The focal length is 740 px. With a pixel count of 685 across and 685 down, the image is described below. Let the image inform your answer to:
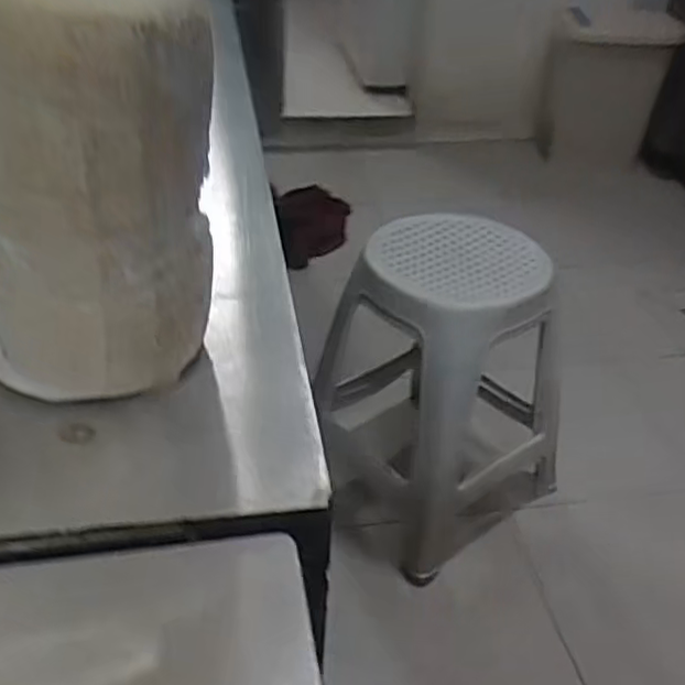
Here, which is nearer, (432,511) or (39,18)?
(39,18)

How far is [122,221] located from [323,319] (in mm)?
1602

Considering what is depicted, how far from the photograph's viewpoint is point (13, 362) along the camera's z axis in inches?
11.50

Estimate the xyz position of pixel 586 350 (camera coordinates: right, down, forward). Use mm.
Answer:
(520, 20, 1572)

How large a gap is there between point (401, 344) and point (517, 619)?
1.610ft

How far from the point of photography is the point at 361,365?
50.32 inches

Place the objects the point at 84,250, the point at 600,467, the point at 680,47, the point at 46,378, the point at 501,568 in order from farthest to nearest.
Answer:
the point at 680,47, the point at 600,467, the point at 501,568, the point at 46,378, the point at 84,250

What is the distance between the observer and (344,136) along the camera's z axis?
2.450 m

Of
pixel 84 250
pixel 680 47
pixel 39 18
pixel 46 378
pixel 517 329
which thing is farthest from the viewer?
pixel 680 47

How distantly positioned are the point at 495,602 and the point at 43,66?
1.107 m

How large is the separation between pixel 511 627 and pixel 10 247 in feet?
3.547

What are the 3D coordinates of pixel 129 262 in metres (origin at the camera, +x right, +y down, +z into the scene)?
(-0.076, -0.028, 0.269)

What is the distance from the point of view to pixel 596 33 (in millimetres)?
2270

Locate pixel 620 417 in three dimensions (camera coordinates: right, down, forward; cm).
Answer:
(56.1, 15.3, 147.2)

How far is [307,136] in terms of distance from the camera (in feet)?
7.863

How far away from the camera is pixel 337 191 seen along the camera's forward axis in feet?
8.456

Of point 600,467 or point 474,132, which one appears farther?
point 474,132

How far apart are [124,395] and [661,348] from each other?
63.08 inches

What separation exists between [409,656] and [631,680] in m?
0.357

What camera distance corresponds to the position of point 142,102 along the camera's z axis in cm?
24.8

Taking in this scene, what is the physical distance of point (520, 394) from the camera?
132.1 cm

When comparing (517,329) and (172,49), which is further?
(517,329)

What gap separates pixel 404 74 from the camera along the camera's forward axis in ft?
8.411
